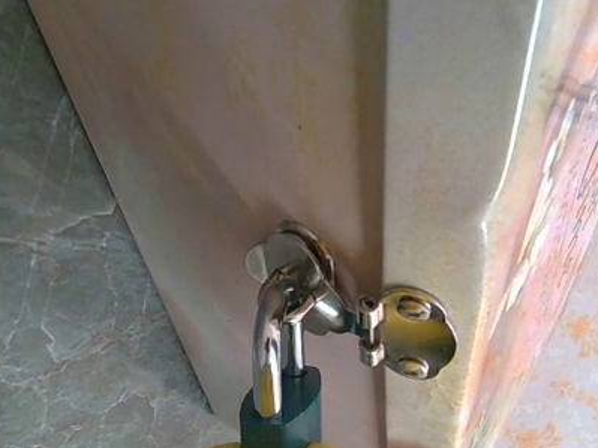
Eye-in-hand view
[request] Tell me which of the point at (107, 39) and the point at (59, 310) is more distant from the lens.
[reply] I think the point at (59, 310).
[request] Report the depth value at the point at (447, 252).
[reply] That's 7.1 centimetres.
[request] I'd like to know the distance between the point at (107, 39) and the point at (453, 105).
[reply] Looks like 5.9 centimetres.
[request] What distance is the point at (17, 444) from the camera at?
[reply] Somewhere near 13.1 centimetres.
